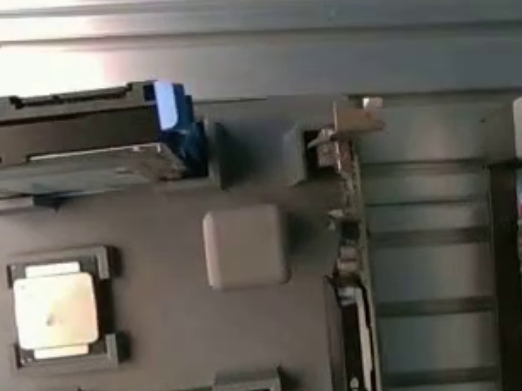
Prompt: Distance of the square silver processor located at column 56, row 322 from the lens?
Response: 353 mm

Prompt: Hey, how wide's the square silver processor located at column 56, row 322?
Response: 42 mm

